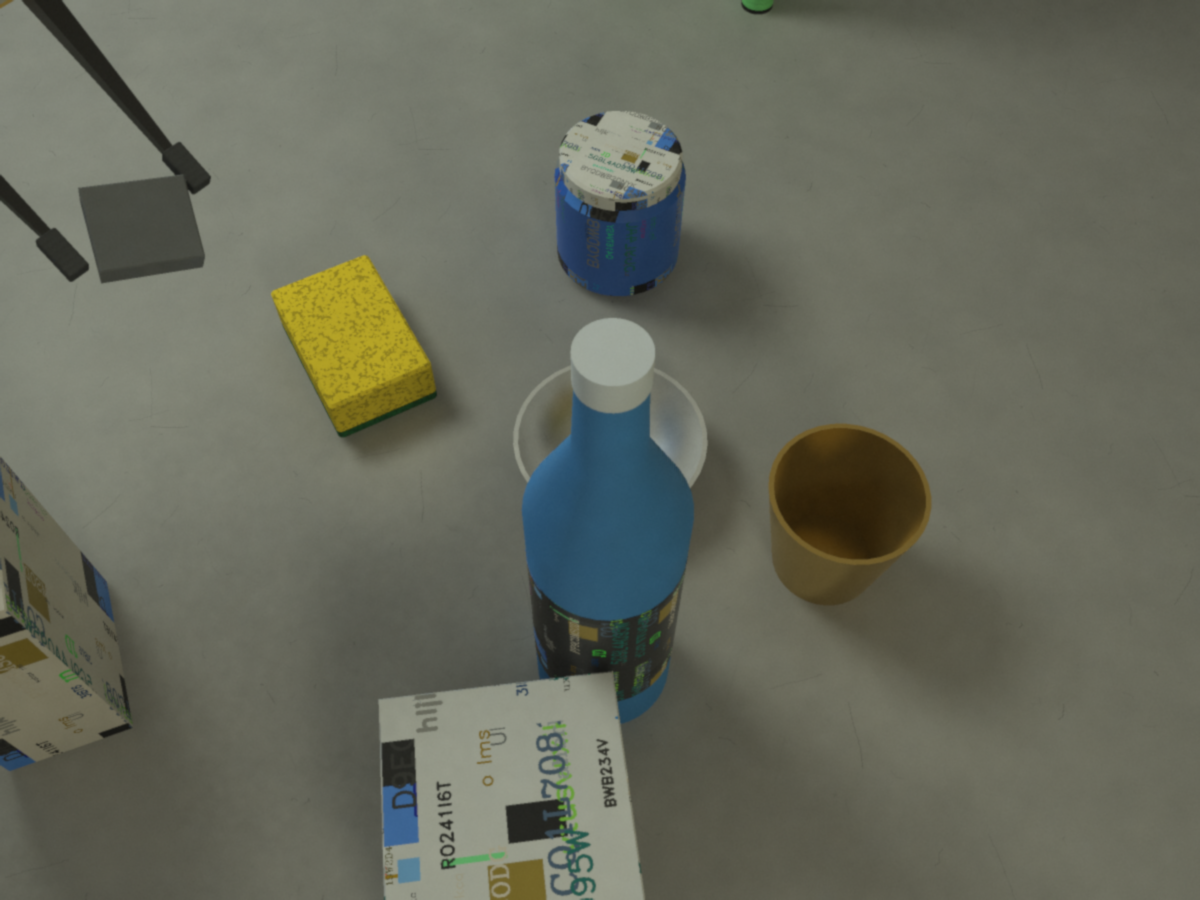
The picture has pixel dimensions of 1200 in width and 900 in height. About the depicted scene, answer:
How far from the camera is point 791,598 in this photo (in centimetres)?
67.9

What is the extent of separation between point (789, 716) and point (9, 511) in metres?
0.420

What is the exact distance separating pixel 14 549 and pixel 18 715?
0.325ft

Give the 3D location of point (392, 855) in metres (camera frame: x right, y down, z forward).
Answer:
(-0.092, 0.181, 0.504)

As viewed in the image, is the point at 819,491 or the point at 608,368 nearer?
the point at 608,368

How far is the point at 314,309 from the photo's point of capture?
74.4 centimetres

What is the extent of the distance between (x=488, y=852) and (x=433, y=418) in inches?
12.51

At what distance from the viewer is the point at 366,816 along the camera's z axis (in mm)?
610

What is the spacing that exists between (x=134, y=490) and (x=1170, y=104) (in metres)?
0.833

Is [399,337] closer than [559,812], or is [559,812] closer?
[559,812]

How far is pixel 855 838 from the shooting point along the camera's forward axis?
60.6 centimetres

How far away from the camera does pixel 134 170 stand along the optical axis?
0.860m

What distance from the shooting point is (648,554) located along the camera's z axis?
0.474 meters

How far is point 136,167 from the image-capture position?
33.94 inches

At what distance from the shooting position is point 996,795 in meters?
0.619

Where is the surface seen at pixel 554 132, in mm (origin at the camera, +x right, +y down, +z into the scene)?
(-36, -248, 886)

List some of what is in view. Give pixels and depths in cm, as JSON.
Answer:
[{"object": "sponge", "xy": [355, 345], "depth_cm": 72.9}, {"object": "cup", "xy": [843, 510], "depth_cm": 69.7}]

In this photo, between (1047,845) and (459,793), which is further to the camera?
(1047,845)
